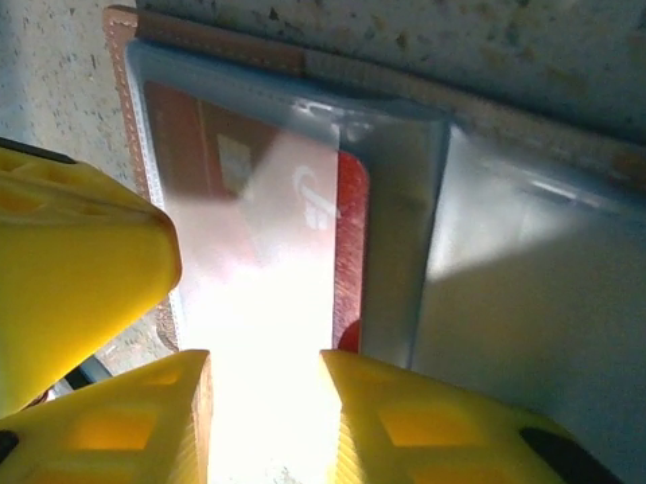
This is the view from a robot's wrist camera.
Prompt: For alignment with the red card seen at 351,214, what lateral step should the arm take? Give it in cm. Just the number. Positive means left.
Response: -1.3

